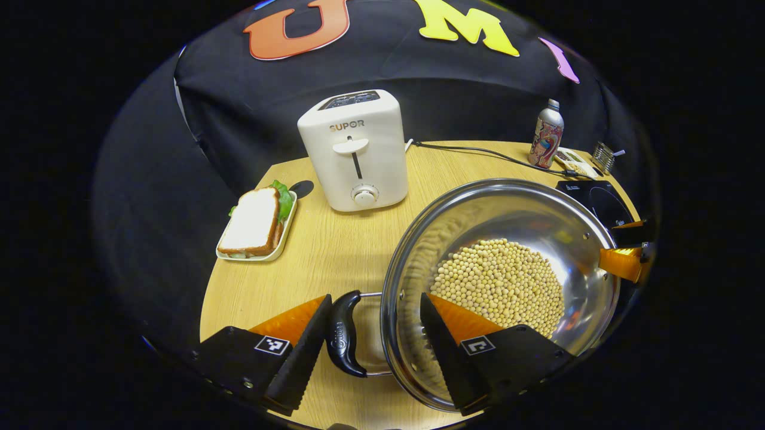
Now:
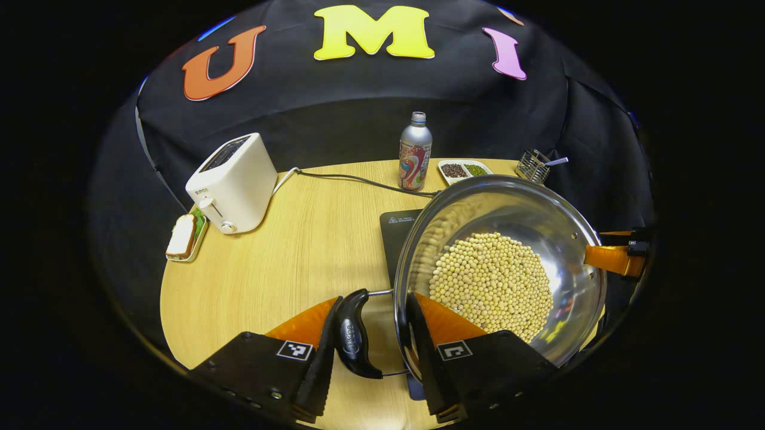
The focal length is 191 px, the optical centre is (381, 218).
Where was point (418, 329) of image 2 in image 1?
on the gripper
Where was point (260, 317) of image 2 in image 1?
hidden
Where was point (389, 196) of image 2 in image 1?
[530, 172]
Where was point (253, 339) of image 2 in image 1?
on the gripper
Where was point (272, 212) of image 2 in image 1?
[414, 184]
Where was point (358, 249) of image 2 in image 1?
hidden
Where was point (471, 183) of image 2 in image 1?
moved
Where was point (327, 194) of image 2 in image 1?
[473, 167]
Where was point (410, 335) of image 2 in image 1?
on the gripper
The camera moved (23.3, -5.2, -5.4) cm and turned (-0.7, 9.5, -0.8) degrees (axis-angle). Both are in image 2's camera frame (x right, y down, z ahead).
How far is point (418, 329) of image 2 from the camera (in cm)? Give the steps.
Match in image 1: it moves with the camera, so can't triangulate
Depth ≈ 8.7 cm
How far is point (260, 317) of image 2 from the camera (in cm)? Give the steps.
Match in image 1: hidden, so can't triangulate
Depth ≈ 21.1 cm
